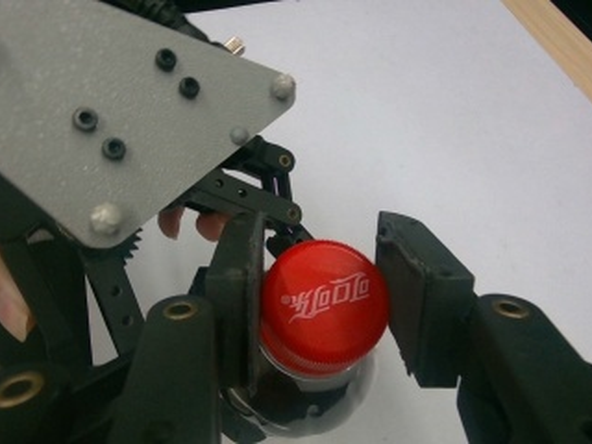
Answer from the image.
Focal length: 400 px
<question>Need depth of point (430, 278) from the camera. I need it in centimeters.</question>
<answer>Looks like 7.4 centimeters.</answer>
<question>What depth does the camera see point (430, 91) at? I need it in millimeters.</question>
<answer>I'd estimate 401 millimeters.</answer>
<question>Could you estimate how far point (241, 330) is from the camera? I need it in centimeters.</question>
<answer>Looks like 7.4 centimeters.</answer>
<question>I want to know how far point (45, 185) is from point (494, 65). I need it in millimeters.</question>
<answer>Around 465 millimeters.</answer>
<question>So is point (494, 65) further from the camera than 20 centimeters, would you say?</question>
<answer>yes</answer>
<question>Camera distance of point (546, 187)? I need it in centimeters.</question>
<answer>I'd say 35.5 centimeters.</answer>
